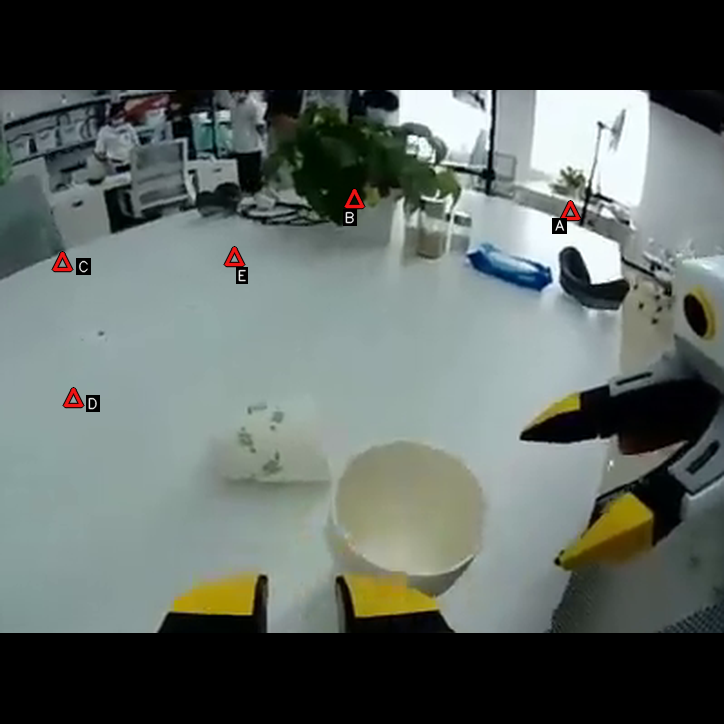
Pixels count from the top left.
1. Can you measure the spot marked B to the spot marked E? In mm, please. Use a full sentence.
Measured in 3D, the distance from the spot marked B to the spot marked E is 262 mm.
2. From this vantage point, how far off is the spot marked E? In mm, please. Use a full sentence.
From where the picture was taken, the spot marked E is about 693 mm away.
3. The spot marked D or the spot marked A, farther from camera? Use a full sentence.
Of the spot marked D and the spot marked A, the one with the larger depth is the spot marked A.
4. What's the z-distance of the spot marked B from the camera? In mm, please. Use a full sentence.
The spot marked B lies at roughly 719 mm from the camera.
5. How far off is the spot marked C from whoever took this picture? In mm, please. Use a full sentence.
The spot marked C sits 684 mm from the camera.
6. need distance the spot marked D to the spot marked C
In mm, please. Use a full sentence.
The Euclidean distance from the spot marked D to the spot marked C measures 592 mm.
